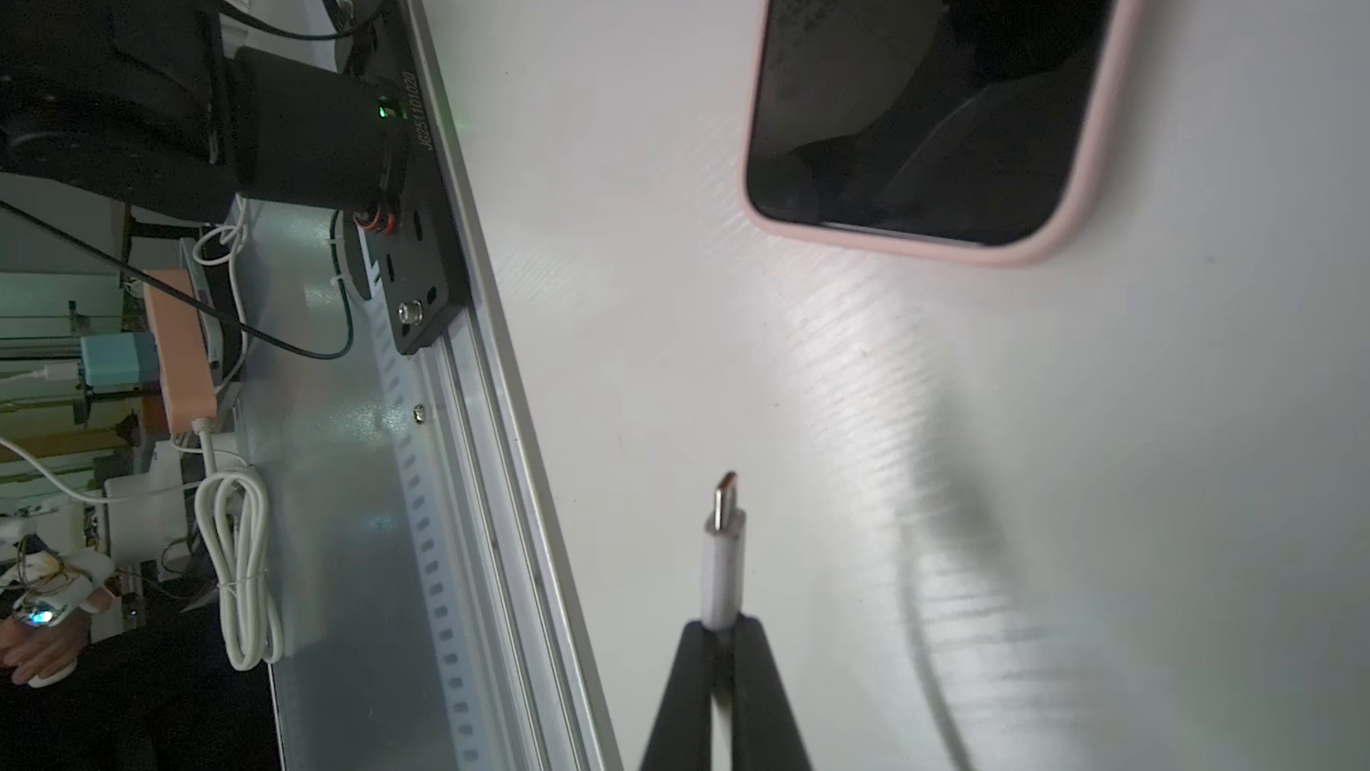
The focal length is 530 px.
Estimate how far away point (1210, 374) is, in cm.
8.8
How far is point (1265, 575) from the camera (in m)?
0.085
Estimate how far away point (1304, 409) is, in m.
0.081
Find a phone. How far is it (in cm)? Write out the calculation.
Location: (952, 18)
Edge pixels: (763, 33), (1121, 81)
Apparent size = sqrt((1121 - 763)^2 + (81 - 33)^2) = 361 px
Physical size ≈ 7.5 cm
Distance from the camera = focal length * physical size / apparent size = 530 * 7.5 / 361 = 11.0 cm
